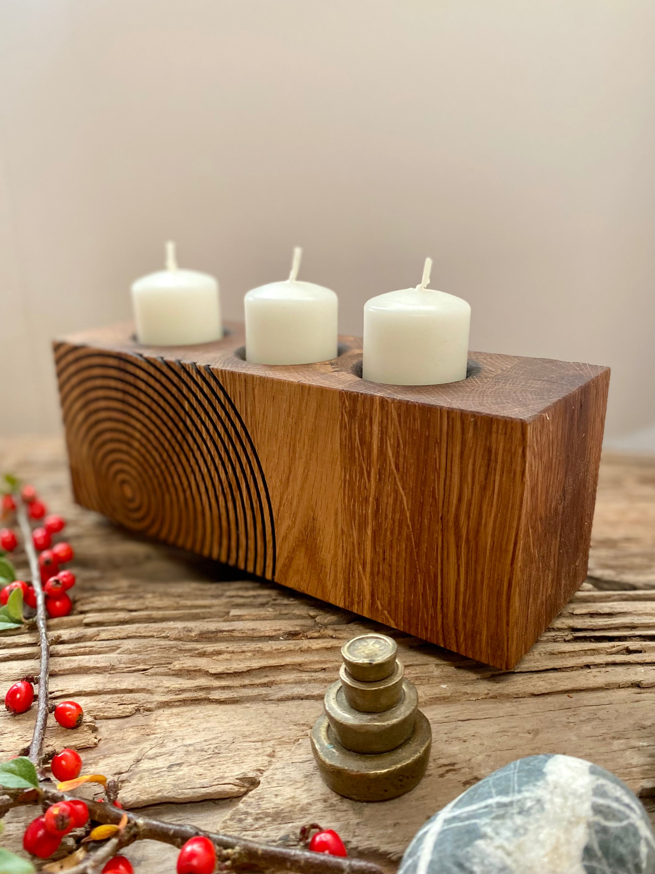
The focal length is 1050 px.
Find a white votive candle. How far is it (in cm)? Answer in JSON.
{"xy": [416, 336], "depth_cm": 37.6}
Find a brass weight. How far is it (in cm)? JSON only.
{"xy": [371, 724], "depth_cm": 32.4}
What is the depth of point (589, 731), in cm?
35.0
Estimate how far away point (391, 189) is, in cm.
50.5
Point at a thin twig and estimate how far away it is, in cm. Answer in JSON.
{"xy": [42, 637], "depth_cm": 39.6}
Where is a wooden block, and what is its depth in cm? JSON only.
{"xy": [351, 477], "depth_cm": 38.1}
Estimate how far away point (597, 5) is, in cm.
44.9
